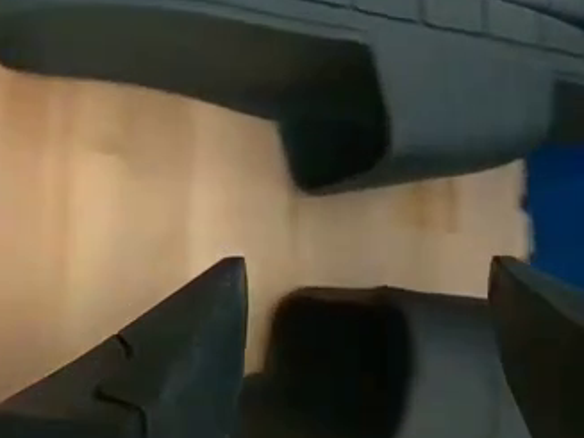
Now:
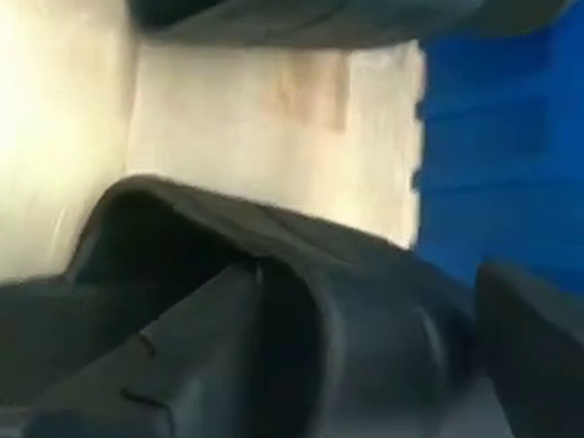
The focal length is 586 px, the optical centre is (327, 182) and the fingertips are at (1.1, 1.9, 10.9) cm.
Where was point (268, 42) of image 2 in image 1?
[393, 185]
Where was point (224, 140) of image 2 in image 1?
[365, 252]
